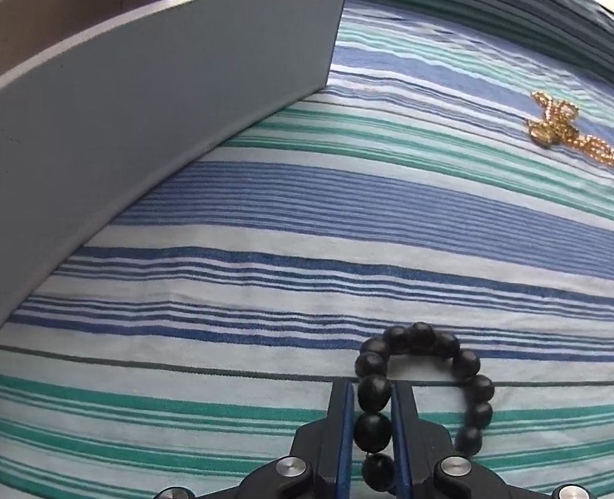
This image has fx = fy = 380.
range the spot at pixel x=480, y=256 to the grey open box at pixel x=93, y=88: 20.8cm
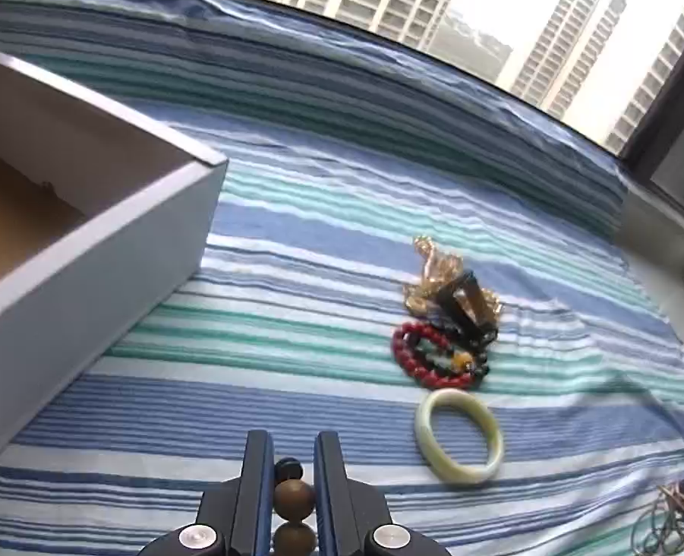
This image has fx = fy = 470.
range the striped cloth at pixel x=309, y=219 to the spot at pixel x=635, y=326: 53.3cm
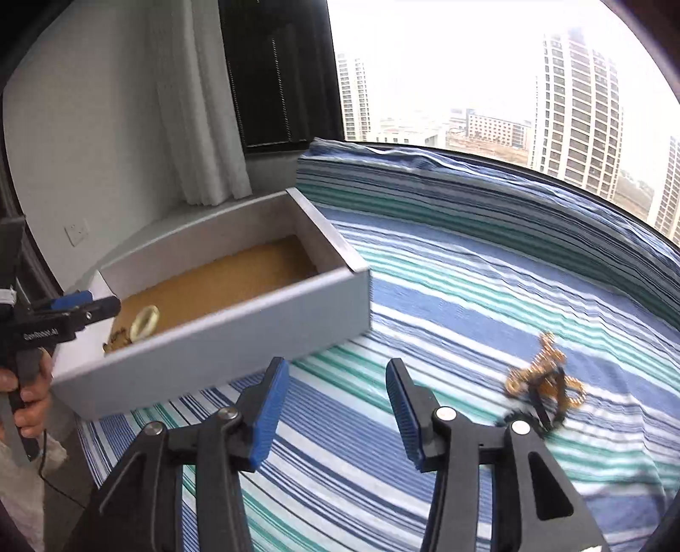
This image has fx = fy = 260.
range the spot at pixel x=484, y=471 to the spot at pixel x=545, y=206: 45.6cm
